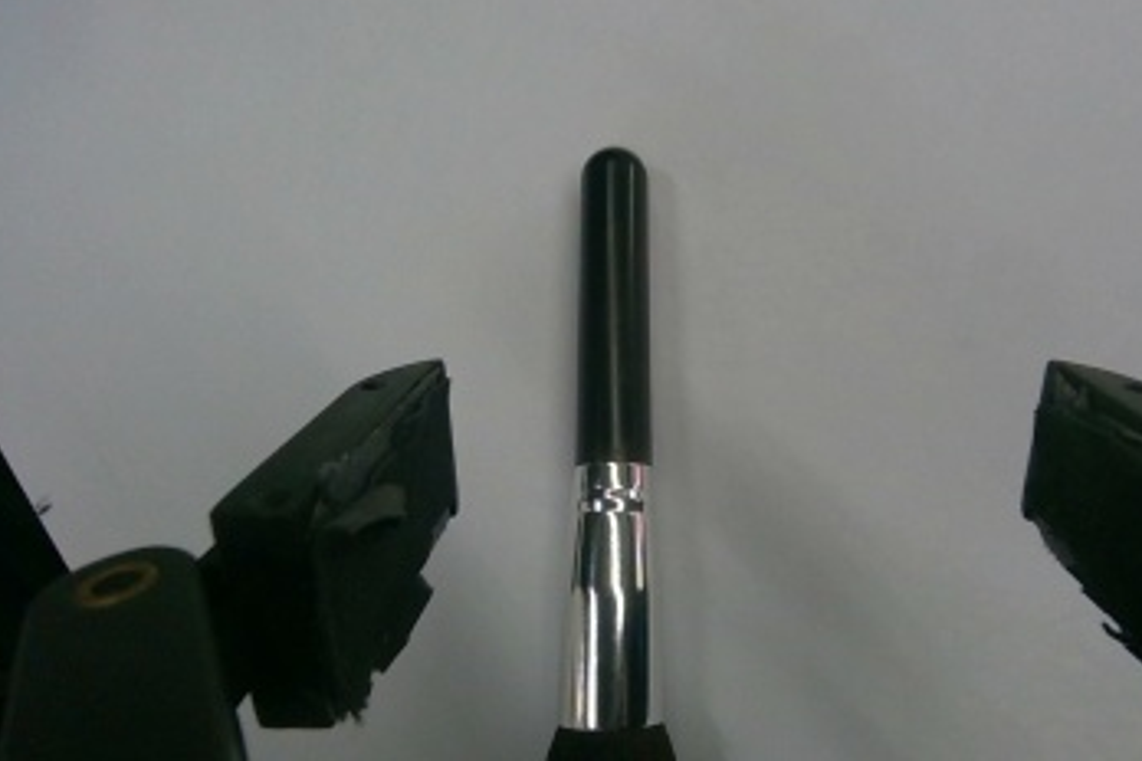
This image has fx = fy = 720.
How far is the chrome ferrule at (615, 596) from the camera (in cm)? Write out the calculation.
True span ≈ 1.7 cm
Edge pixels: (569, 596), (651, 596)
Span in the image = 651 - 569 = 82 px
Distance = focal length * true span / span in the image = 720 * 1.7 / 82 = 14.9 cm
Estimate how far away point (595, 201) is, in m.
0.171
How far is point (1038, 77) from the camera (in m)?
0.198
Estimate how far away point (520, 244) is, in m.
0.182
